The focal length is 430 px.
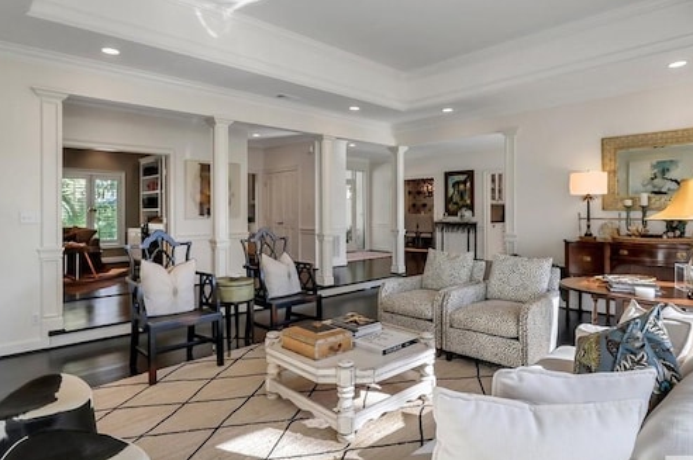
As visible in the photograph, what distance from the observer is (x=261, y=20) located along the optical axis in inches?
164

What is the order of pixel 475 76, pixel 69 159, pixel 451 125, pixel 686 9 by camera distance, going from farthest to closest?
pixel 69 159
pixel 451 125
pixel 475 76
pixel 686 9

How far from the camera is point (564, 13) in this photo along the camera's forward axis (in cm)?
391

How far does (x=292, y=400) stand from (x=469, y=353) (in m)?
1.50

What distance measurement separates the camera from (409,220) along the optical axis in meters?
11.3

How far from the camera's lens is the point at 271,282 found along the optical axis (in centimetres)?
421

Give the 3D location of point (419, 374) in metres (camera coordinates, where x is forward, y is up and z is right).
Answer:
(3.13, -1.04, 0.52)

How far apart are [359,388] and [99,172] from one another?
8742 mm

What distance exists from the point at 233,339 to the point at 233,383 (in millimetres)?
1129

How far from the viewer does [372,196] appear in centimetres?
1162

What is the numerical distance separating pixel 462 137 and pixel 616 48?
8.25ft

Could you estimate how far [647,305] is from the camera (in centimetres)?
289

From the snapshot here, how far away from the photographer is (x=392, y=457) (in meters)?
2.21

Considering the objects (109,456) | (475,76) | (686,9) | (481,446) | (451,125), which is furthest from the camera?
(451,125)

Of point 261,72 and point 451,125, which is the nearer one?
point 261,72

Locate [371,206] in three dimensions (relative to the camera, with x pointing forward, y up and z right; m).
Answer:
(11.63, 0.66, 0.67)

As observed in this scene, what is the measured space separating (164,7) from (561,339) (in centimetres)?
469

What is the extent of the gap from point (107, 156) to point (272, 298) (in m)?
7.32

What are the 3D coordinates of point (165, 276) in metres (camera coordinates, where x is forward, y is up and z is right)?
(3.52, -0.37, -1.44)

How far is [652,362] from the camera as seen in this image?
139cm

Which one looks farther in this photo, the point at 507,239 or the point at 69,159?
the point at 69,159

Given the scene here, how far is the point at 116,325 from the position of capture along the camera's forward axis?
445 cm

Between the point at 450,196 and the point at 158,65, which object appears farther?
the point at 450,196
